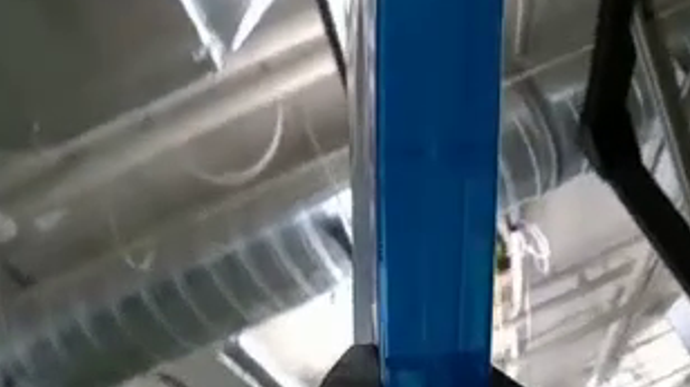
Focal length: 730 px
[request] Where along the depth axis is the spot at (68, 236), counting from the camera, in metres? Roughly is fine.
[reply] The spot at (68, 236) sits about 2.51 metres away.
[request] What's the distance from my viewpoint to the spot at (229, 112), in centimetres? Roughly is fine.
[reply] 237 centimetres from the camera.
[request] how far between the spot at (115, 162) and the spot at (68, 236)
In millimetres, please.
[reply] Looks like 358 millimetres.
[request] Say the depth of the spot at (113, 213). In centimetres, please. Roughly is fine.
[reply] It's roughly 251 centimetres from the lens.
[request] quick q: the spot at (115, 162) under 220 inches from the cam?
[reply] yes
